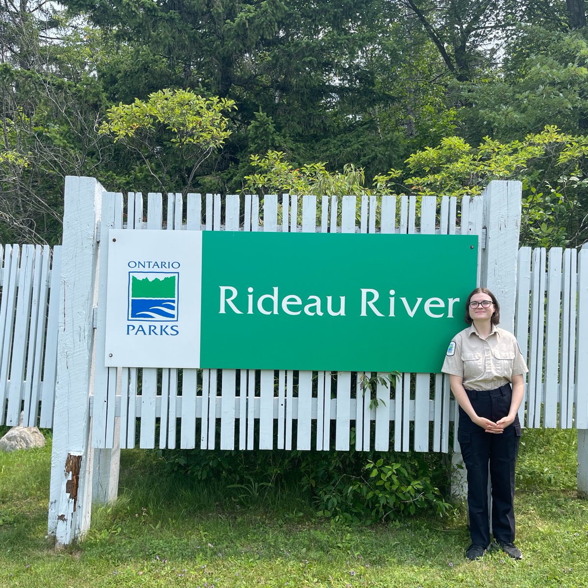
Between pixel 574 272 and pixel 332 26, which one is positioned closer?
pixel 574 272

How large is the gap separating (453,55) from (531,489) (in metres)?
14.0

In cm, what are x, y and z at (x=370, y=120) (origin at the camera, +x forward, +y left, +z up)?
(1174, -174, 393)

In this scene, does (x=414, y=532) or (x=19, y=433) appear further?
(x=19, y=433)

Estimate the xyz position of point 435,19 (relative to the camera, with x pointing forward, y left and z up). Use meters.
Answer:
(15.50, -4.25, 8.23)

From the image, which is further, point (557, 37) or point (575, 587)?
point (557, 37)

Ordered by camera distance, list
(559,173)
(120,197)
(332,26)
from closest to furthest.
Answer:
1. (120,197)
2. (559,173)
3. (332,26)

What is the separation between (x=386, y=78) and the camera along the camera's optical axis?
13.7 m

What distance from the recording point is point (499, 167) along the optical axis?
602 centimetres

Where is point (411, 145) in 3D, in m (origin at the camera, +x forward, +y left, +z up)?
(12.88, -2.94, 3.69)

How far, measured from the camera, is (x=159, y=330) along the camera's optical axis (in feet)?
12.0

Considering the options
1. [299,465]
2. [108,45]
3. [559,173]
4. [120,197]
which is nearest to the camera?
[120,197]

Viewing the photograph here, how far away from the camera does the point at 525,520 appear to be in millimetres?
3977

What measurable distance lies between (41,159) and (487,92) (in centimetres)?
929

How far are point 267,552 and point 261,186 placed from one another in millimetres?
4983

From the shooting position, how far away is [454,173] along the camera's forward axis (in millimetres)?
6387

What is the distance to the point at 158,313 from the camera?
11.9ft

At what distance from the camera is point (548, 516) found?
13.2 ft

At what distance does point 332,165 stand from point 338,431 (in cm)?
793

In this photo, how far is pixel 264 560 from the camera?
3.45 m

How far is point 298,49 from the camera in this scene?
10656mm

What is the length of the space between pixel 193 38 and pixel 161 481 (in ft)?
30.3

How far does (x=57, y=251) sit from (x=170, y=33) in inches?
314
